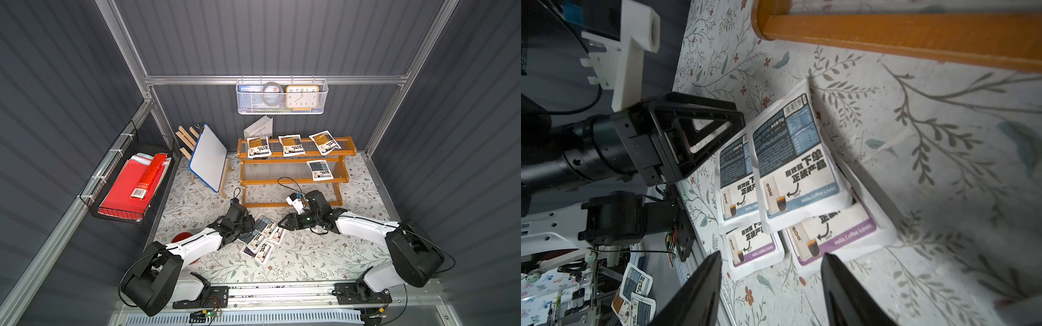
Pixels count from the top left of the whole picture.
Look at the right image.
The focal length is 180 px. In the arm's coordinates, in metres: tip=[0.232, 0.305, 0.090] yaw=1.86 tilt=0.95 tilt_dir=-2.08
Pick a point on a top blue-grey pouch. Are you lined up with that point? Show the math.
Top blue-grey pouch: at (796, 169)
Going straight down, the gripper lands at: (775, 264)
Error right in the picture: about -0.033 m, after correcting for the viewing angle (in raw pixels, the point is right of the landing spot)
Error up in the picture: about 0.054 m
Picture right, in the arm's axes = (cos(yaw), sin(yaw)) = (cos(1.86), sin(1.86)) = (-0.285, 0.958)
Picture up, in the arm's axes = (-sin(yaw), cos(yaw)) = (-0.958, -0.285)
Move = error right * picture right + error up * picture up = -0.033 * (-0.285, 0.958) + 0.054 * (-0.958, -0.285) = (-0.042, -0.047) m
New position = tip + move = (0.232, 0.305) + (-0.042, -0.047) = (0.190, 0.258) m
Distance to move = sqrt((-0.042)^2 + (-0.047)^2) = 0.063 m
Lined up (within 0.02 m)? 0.063 >= 0.02, so no
